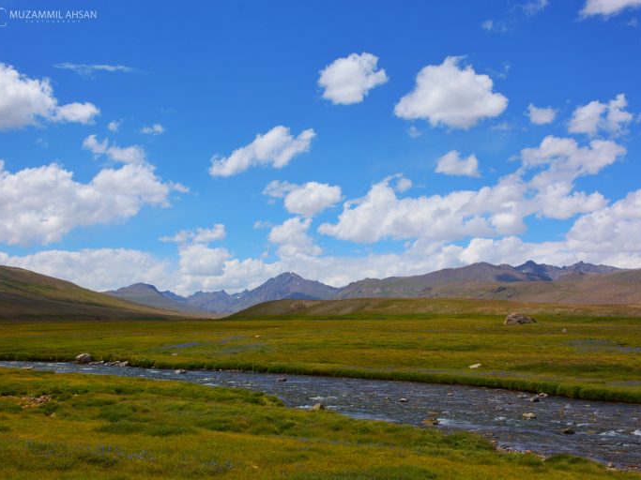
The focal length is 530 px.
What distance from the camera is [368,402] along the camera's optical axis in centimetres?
4119

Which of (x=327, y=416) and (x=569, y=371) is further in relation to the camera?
(x=569, y=371)

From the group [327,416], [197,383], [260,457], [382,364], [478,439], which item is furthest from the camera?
[382,364]

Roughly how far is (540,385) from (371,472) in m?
32.8

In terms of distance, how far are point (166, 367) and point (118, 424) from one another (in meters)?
42.3

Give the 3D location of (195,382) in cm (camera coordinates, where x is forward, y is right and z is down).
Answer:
(5320, -1259, 1448)

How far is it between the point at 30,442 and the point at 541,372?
162 ft

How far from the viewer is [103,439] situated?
2496cm

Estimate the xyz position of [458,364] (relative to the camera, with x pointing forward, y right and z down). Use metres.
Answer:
(62.21, 16.40, 14.82)

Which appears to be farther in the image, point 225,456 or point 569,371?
point 569,371

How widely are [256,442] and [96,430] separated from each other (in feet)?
29.2

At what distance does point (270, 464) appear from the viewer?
20710mm

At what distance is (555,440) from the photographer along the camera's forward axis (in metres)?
28.7

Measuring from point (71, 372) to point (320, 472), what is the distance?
47.8 meters

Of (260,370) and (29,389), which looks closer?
(29,389)

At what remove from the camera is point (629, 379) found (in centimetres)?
5031

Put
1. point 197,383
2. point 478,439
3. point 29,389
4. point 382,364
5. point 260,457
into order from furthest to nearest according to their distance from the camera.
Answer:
1. point 382,364
2. point 197,383
3. point 29,389
4. point 478,439
5. point 260,457

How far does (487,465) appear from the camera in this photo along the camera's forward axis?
22134 millimetres

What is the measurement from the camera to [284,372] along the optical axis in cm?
6233

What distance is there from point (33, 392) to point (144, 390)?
26.3 feet

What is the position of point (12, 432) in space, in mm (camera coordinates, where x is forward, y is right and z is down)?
(25761, -14970, 9400)

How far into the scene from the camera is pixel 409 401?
136ft

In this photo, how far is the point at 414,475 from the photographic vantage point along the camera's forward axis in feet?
62.7
